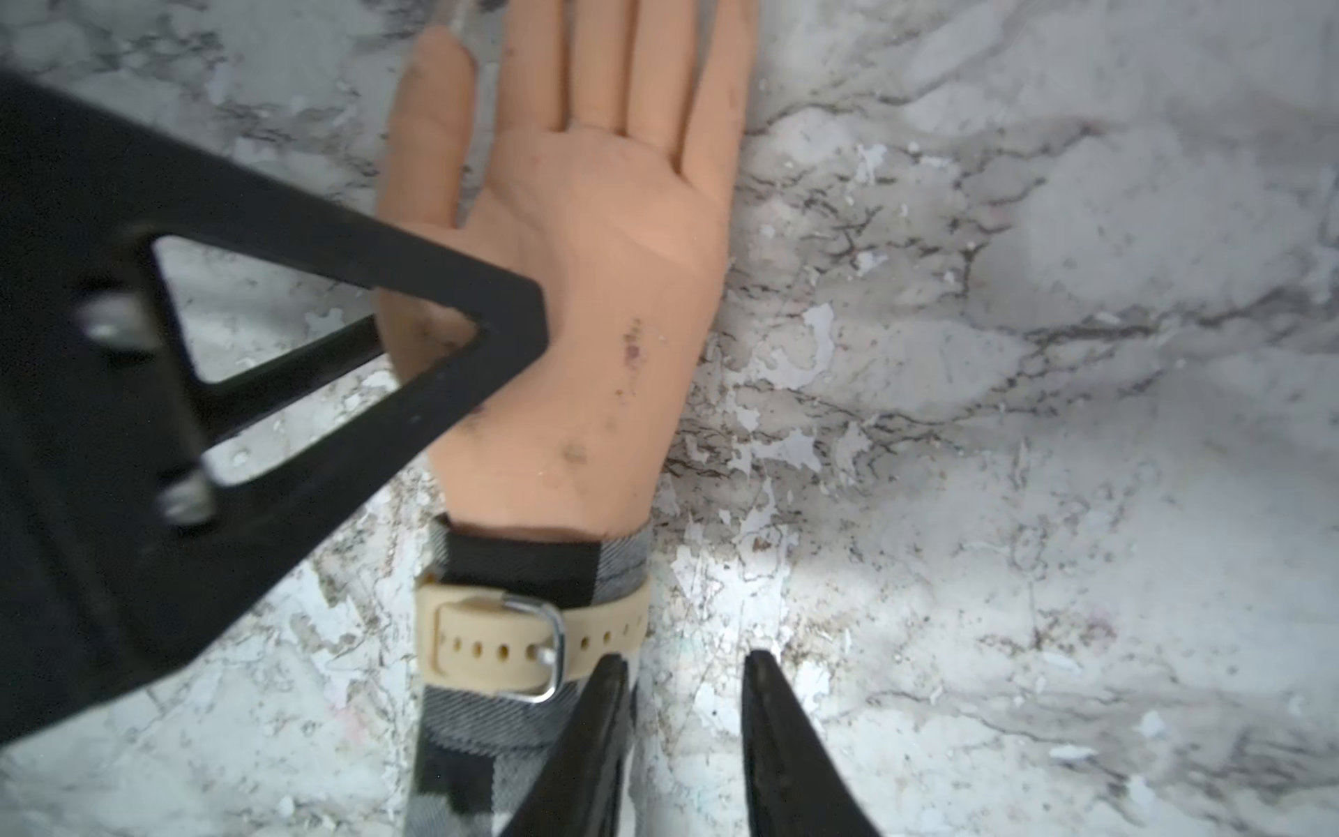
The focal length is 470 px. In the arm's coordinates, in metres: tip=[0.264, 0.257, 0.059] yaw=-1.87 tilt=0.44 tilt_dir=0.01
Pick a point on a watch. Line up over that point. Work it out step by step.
Watch: pixel (501, 642)
Spot straight below the gripper: (698, 579)
Gap right in the picture ≈ -0.037 m
Gap up in the picture ≈ 0.005 m (measured parallel to the ground, though from here the point appears below the landing spot)
Picture right, in the arm's axes = (cos(yaw), sin(yaw)) = (cos(-1.87), sin(-1.87)) = (-0.295, -0.956)
Picture up, in the arm's axes = (-sin(yaw), cos(yaw)) = (0.956, -0.295)
Move = gap right × picture right + gap up × picture up = -0.037 × (-0.295, -0.956) + 0.005 × (0.956, -0.295) = (0.016, 0.034) m
New position = tip + move = (0.264, 0.257) + (0.016, 0.034) = (0.280, 0.291) m
Distance to move = √(0.016² + 0.034²) = 0.038 m
Already lined up (within 0.02 m)? 0.038 ≥ 0.02, so no
